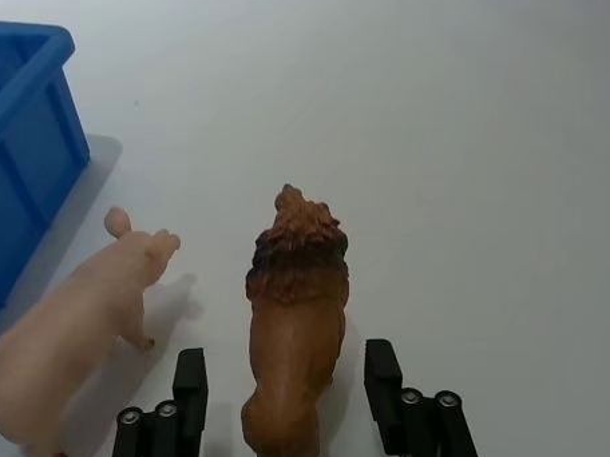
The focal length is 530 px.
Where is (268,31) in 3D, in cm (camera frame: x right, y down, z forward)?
(-2.8, -15.0, 39.9)

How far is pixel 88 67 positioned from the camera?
0.368m

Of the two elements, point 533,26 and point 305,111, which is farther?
point 533,26

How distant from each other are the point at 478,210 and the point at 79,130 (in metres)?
0.217

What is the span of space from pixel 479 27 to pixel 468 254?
0.225 metres

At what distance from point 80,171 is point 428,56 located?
0.244 meters

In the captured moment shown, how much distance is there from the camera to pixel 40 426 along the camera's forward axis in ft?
0.516

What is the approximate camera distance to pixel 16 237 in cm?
23.6

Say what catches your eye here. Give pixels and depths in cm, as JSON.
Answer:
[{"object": "shaggy brown lion", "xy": [297, 309], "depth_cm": 16.2}, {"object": "small pale pink pig", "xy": [79, 330], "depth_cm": 16.6}]

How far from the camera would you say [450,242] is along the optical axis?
0.849 ft

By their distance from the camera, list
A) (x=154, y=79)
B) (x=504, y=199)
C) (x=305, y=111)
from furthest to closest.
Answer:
(x=154, y=79) > (x=305, y=111) > (x=504, y=199)

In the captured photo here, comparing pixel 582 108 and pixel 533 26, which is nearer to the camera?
pixel 582 108

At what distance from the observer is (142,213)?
27.2cm

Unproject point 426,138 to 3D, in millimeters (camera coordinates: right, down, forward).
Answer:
(70, -53, 313)

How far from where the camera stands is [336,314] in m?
0.167

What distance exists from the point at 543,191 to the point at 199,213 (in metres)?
0.180

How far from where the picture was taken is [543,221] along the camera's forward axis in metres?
0.269

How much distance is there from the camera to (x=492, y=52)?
376 millimetres
